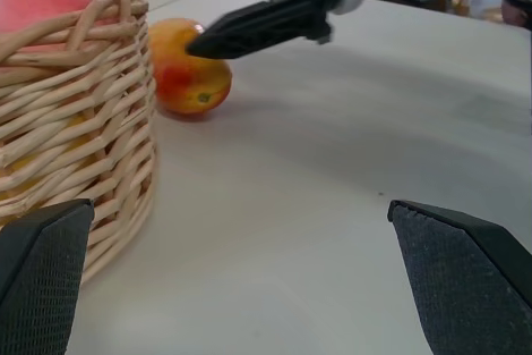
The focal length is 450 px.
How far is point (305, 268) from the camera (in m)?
0.212
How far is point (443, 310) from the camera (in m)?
0.083
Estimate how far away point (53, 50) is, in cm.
14.2
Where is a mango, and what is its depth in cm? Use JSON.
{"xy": [188, 78], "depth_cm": 29.4}
